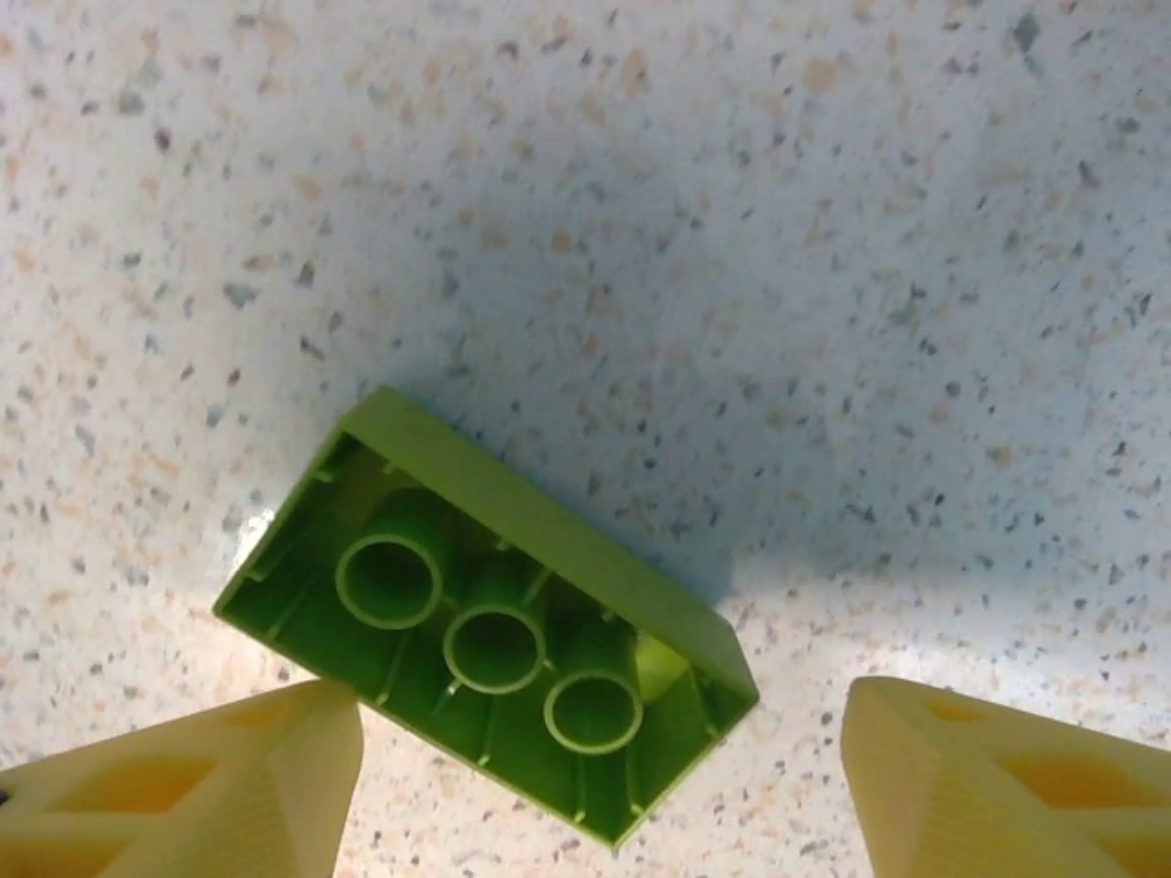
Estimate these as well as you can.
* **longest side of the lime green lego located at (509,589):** 6.4 cm
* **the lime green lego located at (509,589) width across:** 3.7 cm
